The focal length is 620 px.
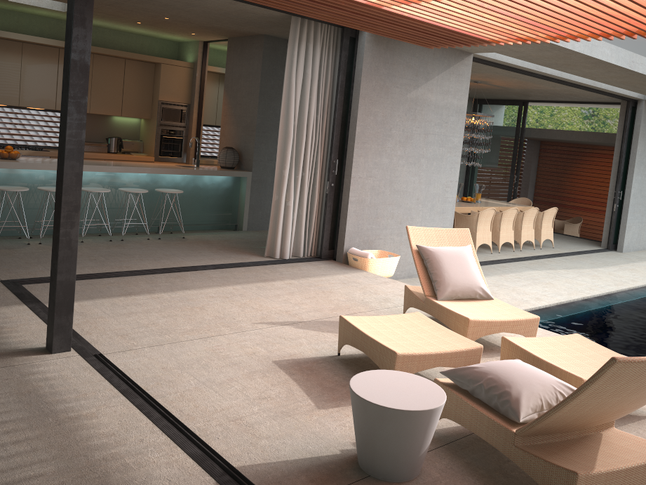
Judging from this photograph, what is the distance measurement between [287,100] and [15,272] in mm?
3501

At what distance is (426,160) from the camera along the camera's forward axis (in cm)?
856

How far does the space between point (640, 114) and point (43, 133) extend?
11.6m

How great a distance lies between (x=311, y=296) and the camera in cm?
616

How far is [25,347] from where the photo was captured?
413cm

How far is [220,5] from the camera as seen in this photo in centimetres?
705

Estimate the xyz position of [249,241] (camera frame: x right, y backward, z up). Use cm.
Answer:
(-102, -863, 2)

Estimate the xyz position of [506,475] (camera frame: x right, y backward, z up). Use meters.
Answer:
(0.91, -3.20, -1.15)

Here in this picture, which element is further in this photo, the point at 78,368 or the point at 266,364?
the point at 266,364

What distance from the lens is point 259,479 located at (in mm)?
2941

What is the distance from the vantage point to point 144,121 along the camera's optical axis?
10655mm

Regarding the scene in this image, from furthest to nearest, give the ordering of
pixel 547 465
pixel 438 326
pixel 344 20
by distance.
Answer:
1. pixel 344 20
2. pixel 438 326
3. pixel 547 465

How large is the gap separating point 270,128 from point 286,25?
1797mm

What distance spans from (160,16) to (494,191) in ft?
35.6

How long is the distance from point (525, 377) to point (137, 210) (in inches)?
250

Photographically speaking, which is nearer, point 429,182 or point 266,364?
point 266,364

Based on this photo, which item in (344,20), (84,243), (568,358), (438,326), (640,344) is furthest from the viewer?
(84,243)

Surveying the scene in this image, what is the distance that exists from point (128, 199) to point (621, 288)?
7344mm

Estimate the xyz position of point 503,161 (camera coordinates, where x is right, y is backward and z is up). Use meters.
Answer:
(4.77, -16.27, 2.13)

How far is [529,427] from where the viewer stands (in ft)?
9.59

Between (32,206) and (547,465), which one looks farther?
(32,206)

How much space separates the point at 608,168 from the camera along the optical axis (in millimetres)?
17880

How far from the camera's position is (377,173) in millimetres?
7973
